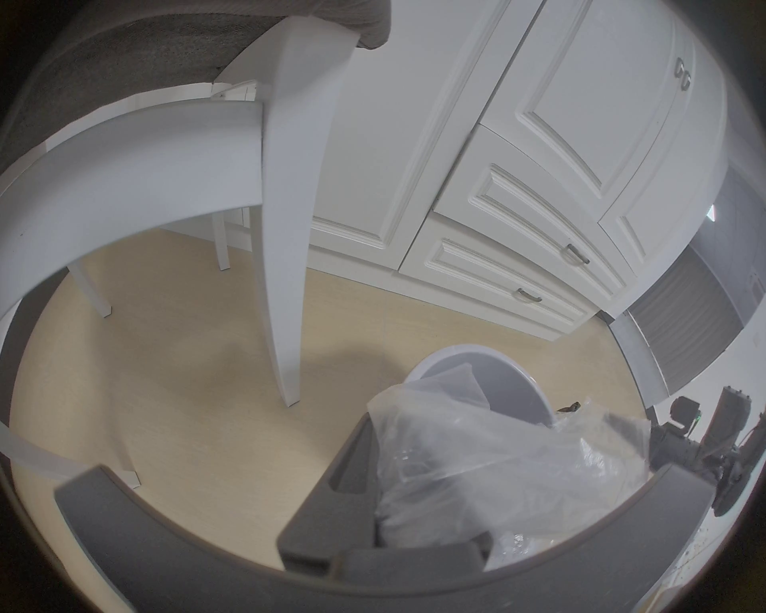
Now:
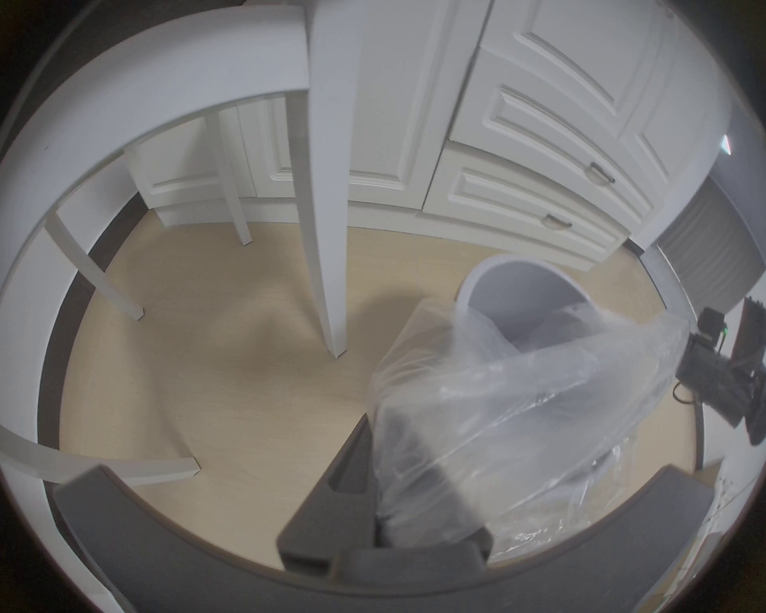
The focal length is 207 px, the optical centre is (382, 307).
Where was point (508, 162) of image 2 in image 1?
[487, 238]
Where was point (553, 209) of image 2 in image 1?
[525, 284]
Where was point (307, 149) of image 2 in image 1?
[261, 255]
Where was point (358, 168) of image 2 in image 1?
[342, 222]
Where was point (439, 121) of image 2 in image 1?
[427, 192]
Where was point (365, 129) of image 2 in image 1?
[356, 187]
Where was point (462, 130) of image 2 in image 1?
[446, 204]
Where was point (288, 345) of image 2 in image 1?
[242, 384]
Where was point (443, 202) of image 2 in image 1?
[419, 267]
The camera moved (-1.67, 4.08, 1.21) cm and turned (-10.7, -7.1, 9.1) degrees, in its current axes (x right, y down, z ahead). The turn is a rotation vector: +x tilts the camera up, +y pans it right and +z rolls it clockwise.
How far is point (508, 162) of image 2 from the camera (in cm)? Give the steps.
Same point in image 1: (487, 238)
Lens distortion: too large to triangulate
Estimated depth ≈ 33.6 cm
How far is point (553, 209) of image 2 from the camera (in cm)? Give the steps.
Same point in image 1: (525, 284)
Lens distortion: too large to triangulate
Estimated depth ≈ 42.3 cm
